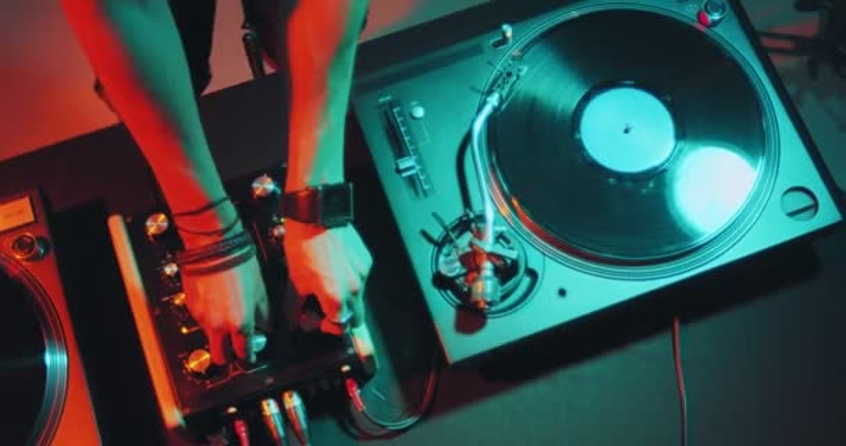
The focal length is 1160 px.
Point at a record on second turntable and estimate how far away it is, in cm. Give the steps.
Position in the image: (631, 140)
Opposite edges: (489, 128), (775, 151)
Apparent size = √((775 − 489)² + (151 − 128)²) = 287 px
True size ≈ 30.2 cm
Depth = focal length × true size ÷ apparent size = 1160 × 30.2 ÷ 287 = 122.1 cm
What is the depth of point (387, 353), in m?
1.267
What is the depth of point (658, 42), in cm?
125.3
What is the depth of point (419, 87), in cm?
124.0
